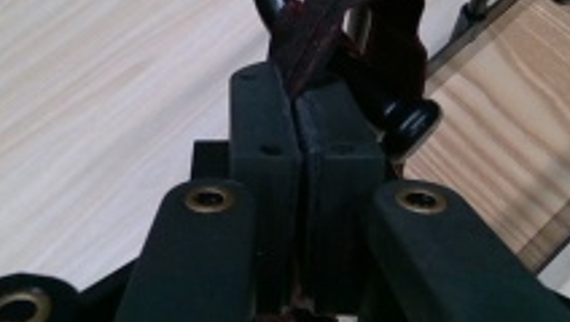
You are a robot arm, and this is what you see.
* **larger camera distance the surface at (71, 28) or the surface at (334, 304):** surface at (71, 28)
* **the surface at (30, 191) depth (m):** 0.306
* **sensor-to-surface at (557, 156) distance (m):** 0.286
* **lens-to-surface at (12, 138) distance (m):** 0.319
* **camera-to-surface at (181, 127) distance (m):** 0.315
* **distance from camera to the surface at (44, 224) (m):** 0.299
